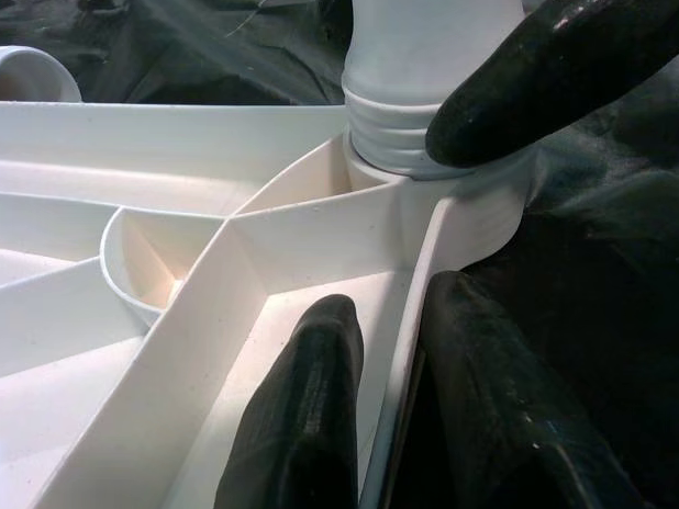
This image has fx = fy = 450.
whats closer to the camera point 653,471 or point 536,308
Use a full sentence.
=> Between point 653,471 and point 536,308, the one that comes first in depth is point 653,471.
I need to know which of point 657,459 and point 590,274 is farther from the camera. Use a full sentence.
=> Out of point 657,459 and point 590,274, the one further from the camera is point 590,274.
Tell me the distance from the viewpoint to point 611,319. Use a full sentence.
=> Point 611,319 has a depth from the camera of 8.7 centimetres.
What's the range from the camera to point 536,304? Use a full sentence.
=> The camera is separated from point 536,304 by 9.1 centimetres.
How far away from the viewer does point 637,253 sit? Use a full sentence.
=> The camera sees point 637,253 at a depth of 9.4 centimetres.
